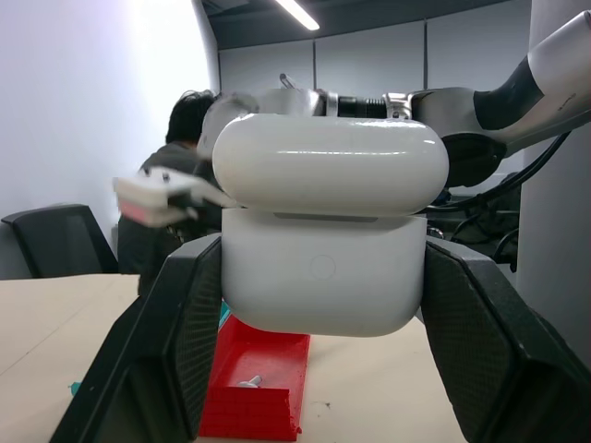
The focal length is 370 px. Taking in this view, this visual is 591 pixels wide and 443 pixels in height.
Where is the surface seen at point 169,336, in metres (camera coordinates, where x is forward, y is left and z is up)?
(0.061, 0.020, -0.019)

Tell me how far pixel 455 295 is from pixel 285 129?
51 millimetres

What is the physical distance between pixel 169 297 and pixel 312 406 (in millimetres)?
247

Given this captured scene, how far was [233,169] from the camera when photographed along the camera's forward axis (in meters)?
0.079

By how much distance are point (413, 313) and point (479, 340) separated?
0.024 m

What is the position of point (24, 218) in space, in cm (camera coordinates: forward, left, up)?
(88.2, 65.4, 1.7)

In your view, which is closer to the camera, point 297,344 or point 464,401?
point 464,401

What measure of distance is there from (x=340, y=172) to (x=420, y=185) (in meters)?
0.017

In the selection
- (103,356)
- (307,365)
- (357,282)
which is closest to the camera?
(103,356)

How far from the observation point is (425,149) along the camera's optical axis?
77 mm

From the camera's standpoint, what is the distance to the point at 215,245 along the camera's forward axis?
9.0 centimetres

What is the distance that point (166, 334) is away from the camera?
0.061 meters

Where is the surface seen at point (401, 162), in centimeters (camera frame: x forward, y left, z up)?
(7.6, -2.3, 1.3)

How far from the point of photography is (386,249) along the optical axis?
8.4 cm

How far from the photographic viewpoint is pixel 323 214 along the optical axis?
0.085 m

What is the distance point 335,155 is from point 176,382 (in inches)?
2.08

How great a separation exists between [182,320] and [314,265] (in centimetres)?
3.4

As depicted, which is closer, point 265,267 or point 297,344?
point 265,267

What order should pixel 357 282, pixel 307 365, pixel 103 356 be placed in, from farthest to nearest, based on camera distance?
1. pixel 307 365
2. pixel 357 282
3. pixel 103 356

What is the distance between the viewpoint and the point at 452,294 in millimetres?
77

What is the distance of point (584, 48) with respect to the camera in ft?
0.765

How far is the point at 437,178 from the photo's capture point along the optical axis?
0.251 feet

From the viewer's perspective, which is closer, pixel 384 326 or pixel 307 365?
pixel 384 326
